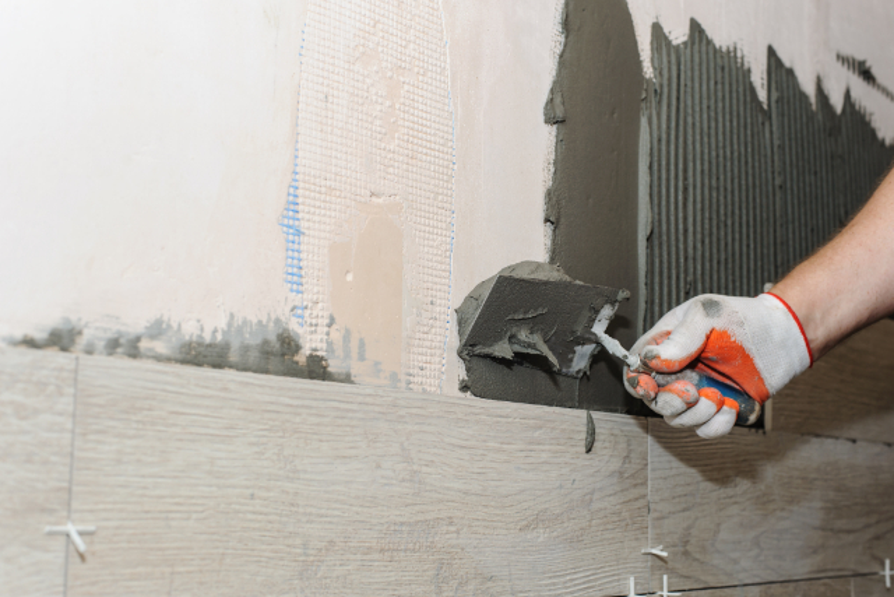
1 cm wide hole, the trowel handle pass or not Answer: no
Find the true width of the notched trowel near [546, 340]. Use cm. No need to be exact. Just the number. Answer: 11
Tell me how wide the work glove near [718, 361] is. Use cm. No need to be exact. Just the number. Answer: 11
How long is the notched trowel near [546, 340], as best you can tell, in cm? No need to be exact. Just the number. Answer: 26
